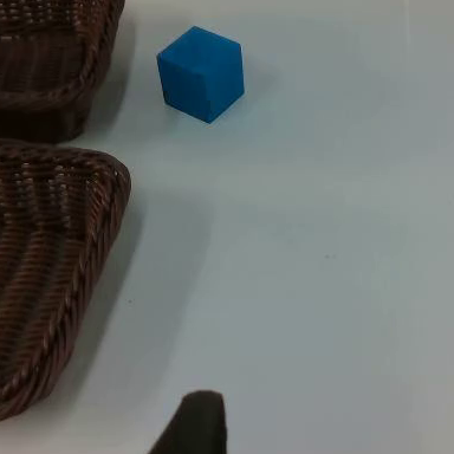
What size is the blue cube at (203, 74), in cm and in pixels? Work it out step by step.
Physical size ≈ 7.6 cm
Edges: (157, 55), (242, 91)
Apparent size = √((242 - 157)² + (91 - 55)²) = 92 px
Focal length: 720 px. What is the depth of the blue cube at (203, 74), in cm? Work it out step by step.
Distance from the camera = focal length · physical size / apparent size = 720 · 7.6 / 92 = 59.5 cm
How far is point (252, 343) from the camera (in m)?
0.449
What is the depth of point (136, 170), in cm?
55.6
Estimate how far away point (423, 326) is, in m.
0.450
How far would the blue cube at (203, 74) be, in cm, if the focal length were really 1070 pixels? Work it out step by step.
Distance from the camera = focal length · physical size / apparent size = 1070 · 7.6 / 92 = 88.4 cm
